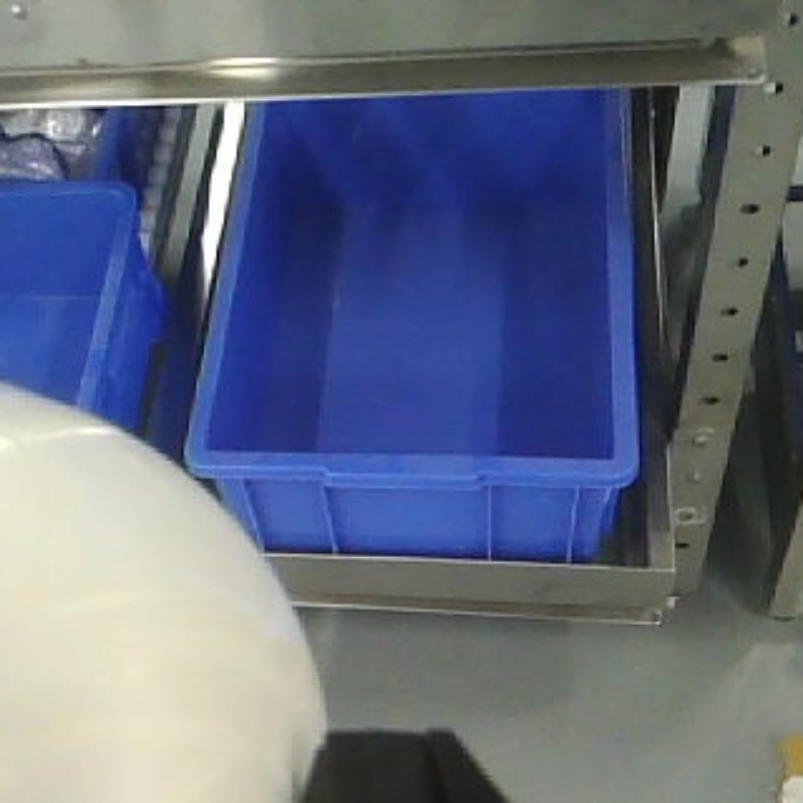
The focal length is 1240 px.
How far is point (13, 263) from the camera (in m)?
1.250
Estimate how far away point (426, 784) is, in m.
0.104
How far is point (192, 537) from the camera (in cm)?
12.2
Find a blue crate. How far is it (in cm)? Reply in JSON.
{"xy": [416, 388], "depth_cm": 115.9}
